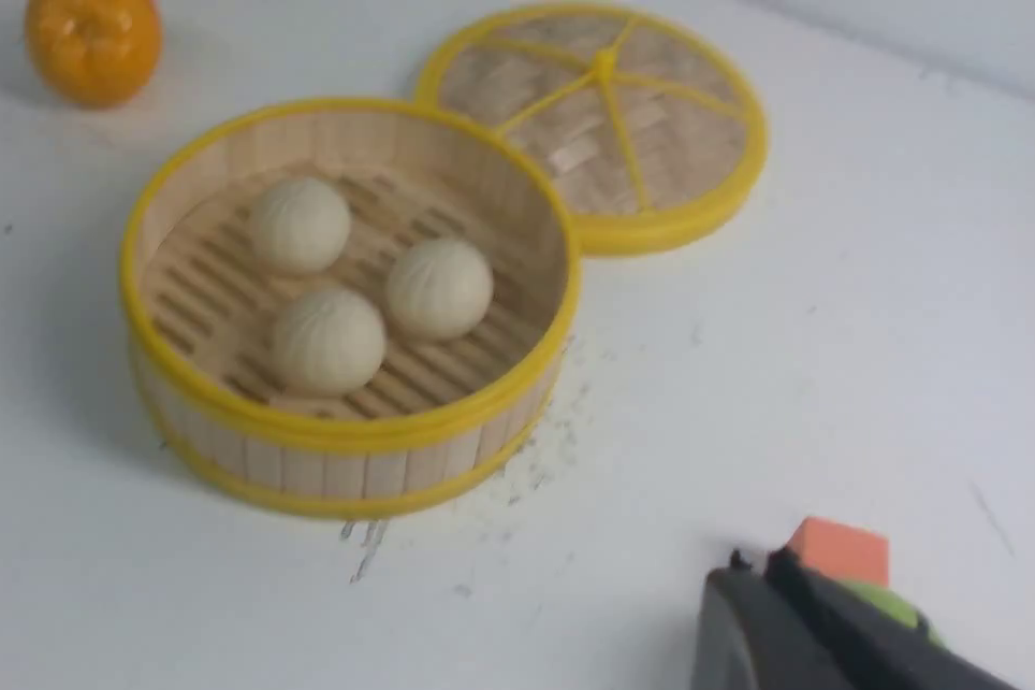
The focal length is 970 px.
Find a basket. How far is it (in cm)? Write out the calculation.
Location: (377, 453)
Endpoints: (126, 308), (574, 308)
Apparent size = 574 - 126 = 448 px
True size ≈ 20.4 cm
Depth = focal length × true size / apparent size = 970 × 20.4 / 448 = 44.2 cm
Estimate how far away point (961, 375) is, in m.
0.508
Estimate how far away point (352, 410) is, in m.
0.436
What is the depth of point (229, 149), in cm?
50.7
